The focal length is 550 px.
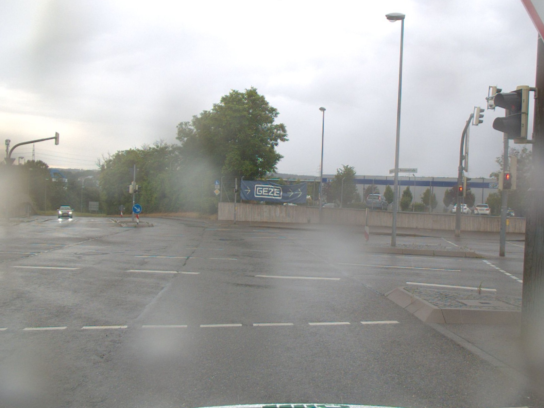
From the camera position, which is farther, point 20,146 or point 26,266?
point 20,146

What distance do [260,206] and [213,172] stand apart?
1116 centimetres

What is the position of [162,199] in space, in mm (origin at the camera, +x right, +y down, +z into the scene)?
(-15816, -602, 79493)

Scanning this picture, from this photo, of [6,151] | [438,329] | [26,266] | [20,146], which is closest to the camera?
[438,329]

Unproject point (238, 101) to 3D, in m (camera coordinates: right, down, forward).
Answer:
(-2.99, -8.62, 48.43)

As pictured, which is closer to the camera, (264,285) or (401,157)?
(264,285)

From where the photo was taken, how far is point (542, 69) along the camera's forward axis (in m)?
6.28

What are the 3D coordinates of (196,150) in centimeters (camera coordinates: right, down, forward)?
(-844, -565, 6131)

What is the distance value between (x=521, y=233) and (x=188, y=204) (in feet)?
134

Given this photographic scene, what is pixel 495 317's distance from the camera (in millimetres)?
7408

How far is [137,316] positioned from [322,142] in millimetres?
32862

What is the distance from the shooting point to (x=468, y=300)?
8.20 m

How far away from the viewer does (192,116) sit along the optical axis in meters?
57.5

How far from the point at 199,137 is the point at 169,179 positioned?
73.3ft

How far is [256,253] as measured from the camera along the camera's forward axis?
16913 mm

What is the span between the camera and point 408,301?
27.3 ft

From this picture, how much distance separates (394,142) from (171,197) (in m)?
56.8

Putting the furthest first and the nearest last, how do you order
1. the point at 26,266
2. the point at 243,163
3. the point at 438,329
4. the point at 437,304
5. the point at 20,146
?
the point at 243,163 > the point at 20,146 > the point at 26,266 > the point at 437,304 > the point at 438,329

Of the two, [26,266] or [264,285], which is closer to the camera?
[264,285]

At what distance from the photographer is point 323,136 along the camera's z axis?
39.3 metres

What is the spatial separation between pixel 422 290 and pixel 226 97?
4223 cm

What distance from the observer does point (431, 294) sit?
8.45 metres

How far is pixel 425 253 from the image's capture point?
717 inches
